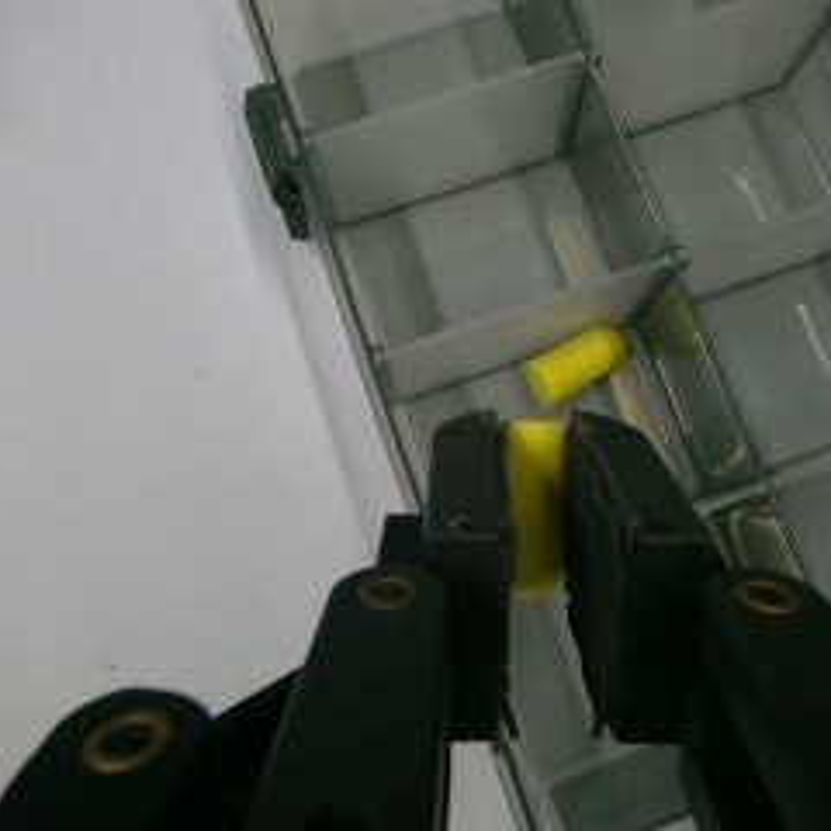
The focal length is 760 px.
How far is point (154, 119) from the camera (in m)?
0.201
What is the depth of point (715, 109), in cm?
19.9
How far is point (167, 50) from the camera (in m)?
0.204
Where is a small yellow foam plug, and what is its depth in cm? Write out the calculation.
Pixel: (562, 372)
Endpoints: (532, 387), (625, 340)
Size in pixels = √((625 − 532)² + (387 − 340)²) = 104 px
Physical size ≈ 2.5 cm
Depth = focal length × physical size ÷ size in pixels = 760 × 2.5 ÷ 104 = 18.3 cm
